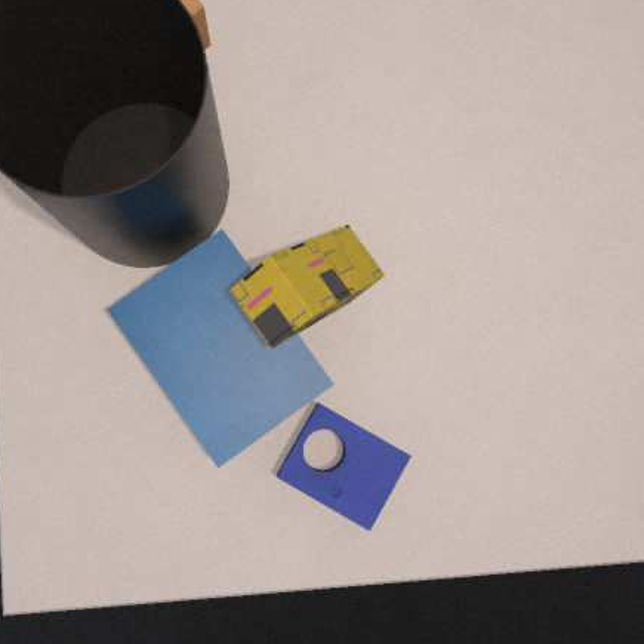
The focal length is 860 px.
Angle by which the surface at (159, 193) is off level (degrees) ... 90°
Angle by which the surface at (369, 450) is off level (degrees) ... 0°
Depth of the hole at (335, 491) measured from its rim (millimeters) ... 5 millimeters
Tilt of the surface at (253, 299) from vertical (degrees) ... 54°
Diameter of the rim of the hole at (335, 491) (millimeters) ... 8 millimeters
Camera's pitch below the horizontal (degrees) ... 83°
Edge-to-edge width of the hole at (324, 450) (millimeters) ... 29 millimeters
